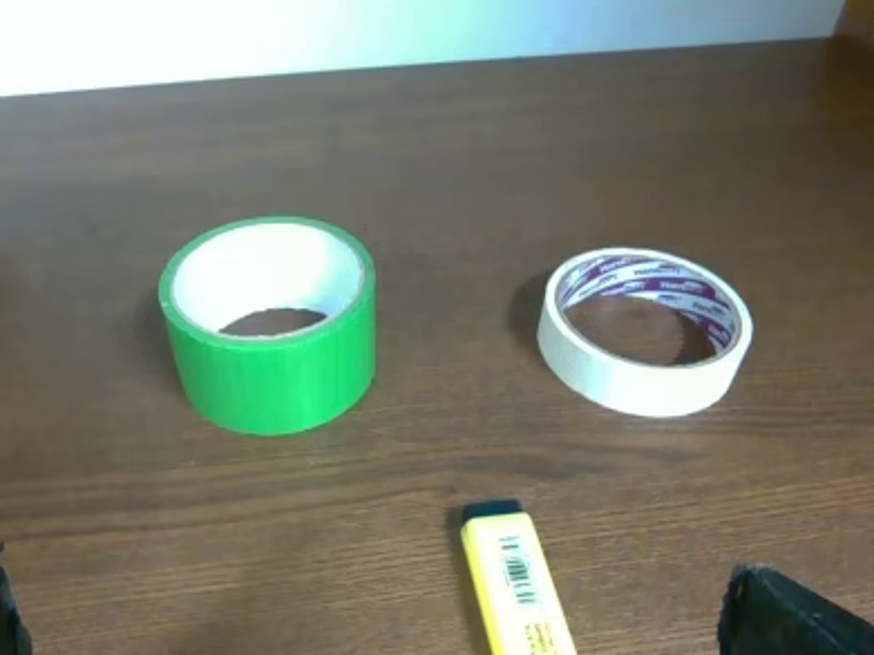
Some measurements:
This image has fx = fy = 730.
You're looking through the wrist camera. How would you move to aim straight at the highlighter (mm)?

Roughly 47mm to the right and 107mm down.

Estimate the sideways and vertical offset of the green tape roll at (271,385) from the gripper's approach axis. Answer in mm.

It's 42mm to the left and 64mm down.

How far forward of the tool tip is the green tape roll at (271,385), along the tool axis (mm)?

Around 179mm to go.

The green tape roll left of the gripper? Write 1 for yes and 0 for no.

1

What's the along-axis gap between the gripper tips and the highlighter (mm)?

Roughly 96mm ahead of the tips.

